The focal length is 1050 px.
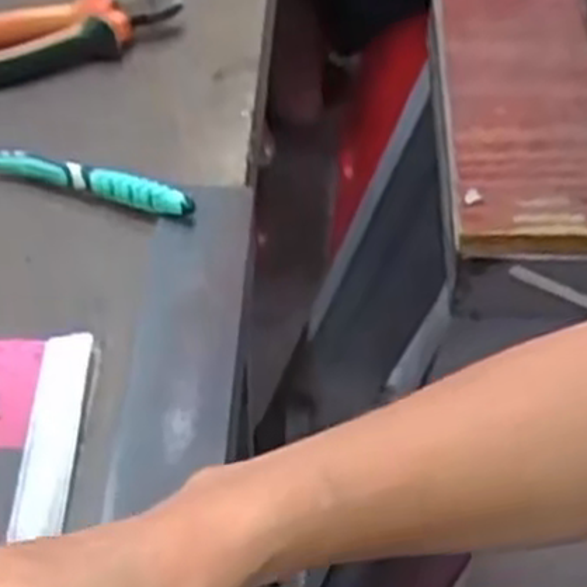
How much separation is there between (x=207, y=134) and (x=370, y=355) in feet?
1.78

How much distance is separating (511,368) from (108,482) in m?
0.17

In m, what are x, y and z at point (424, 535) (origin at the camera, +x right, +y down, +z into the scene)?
(0.048, 0.089, 0.385)

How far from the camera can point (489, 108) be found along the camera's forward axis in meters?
0.69

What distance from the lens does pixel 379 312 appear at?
1080 millimetres

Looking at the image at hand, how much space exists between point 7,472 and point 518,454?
0.21 metres

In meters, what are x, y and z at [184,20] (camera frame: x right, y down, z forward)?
(-0.072, -0.174, 0.711)

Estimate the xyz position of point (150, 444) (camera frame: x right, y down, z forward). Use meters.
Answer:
(-0.063, 0.066, 0.458)

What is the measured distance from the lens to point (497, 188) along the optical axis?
25.36 inches

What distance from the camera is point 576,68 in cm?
72.5

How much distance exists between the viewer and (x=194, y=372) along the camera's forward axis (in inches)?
19.43

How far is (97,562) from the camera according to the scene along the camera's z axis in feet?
1.04

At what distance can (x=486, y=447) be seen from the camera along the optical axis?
1.239 ft

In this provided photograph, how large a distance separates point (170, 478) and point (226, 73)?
12.30 inches

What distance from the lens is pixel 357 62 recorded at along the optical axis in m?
1.52

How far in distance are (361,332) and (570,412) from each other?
0.72 metres

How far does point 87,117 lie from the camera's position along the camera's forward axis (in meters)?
0.64
